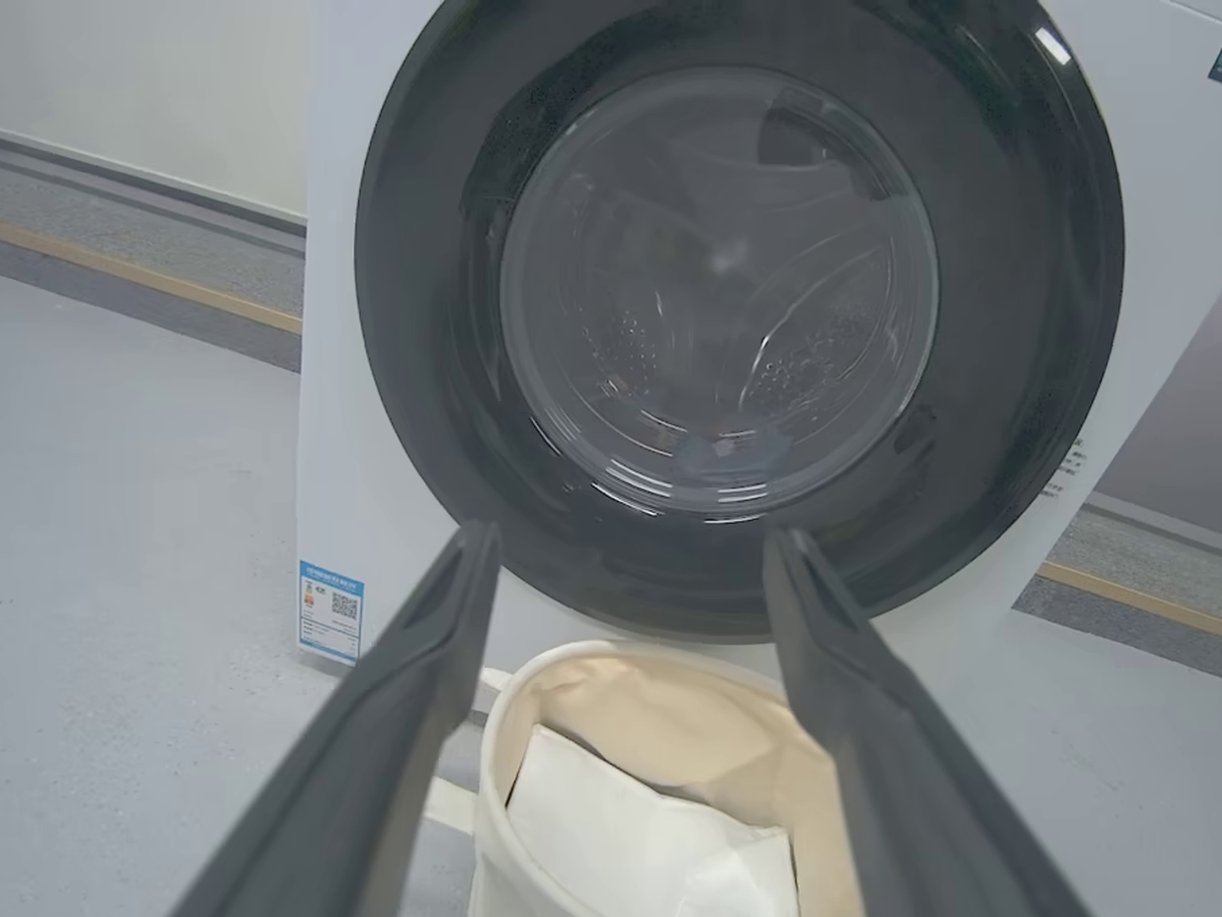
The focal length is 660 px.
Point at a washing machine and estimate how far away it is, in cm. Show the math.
Position in the image: (773, 260)
Edge pixels: (303, 345), (1184, 345)
Span in pixels = 1184 - 303 = 881 px
Physical span: about 62.9 cm
Distance from the camera = focal length * physical span / span in pixels = 660 * 62.9 / 881 = 47.1 cm
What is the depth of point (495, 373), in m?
0.499
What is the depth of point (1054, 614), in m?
1.208
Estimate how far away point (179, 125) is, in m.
1.471
